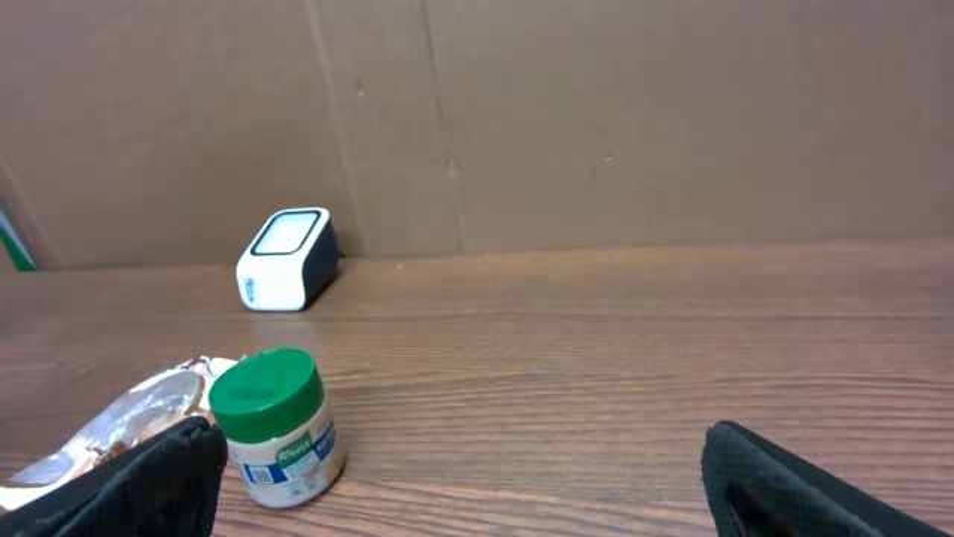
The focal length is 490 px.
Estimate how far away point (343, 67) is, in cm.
59.5
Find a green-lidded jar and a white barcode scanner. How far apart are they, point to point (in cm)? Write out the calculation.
Green-lidded jar: pixel (270, 404), depth ≈ 28.3 cm
White barcode scanner: pixel (286, 269), depth ≈ 55.5 cm
Difference across the image ≈ 12.3 cm
Depth difference = 55.5 - 28.3 = 27.2 cm
Straight-line distance = sqrt(difference across the image^2 + depth difference^2) = sqrt(12.3^2 + 27.2^2) = 29.9 cm
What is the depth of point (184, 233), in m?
0.770
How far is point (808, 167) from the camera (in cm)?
53.2
